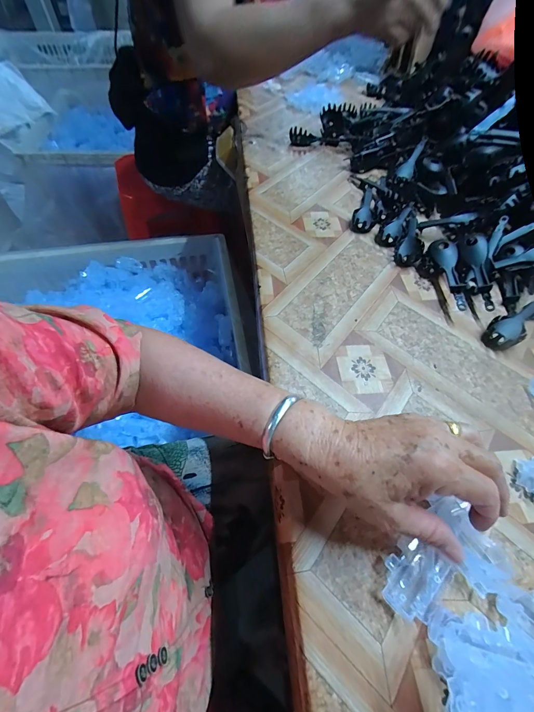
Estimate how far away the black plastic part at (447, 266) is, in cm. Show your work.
Edge pixels: (430, 244), (467, 308)
Actual span ≈ 9.6 cm
Span in the image = sqrt((467 - 430)^2 + (308 - 244)^2) = 74 px
Focal length ≈ 320 px
Depth = focal length * actual span / span in the image = 320 * 9.6 / 74 = 41.5 cm
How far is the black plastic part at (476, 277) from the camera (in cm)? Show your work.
Edge pixels: (478, 233), (486, 310)
Actual span ≈ 10.0 cm
Span in the image = sqrt((486 - 478)^2 + (310 - 233)^2) = 77 px
Depth = focal length * actual span / span in the image = 320 * 10.0 / 77 = 41.6 cm
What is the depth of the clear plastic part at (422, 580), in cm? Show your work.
Edge pixels: (431, 547), (393, 611)
Actual span ≈ 5.8 cm
Span in the image = sqrt((431 - 393)^2 + (611 - 547)^2) = 74 px
Depth = focal length * actual span / span in the image = 320 * 5.8 / 74 = 25.1 cm
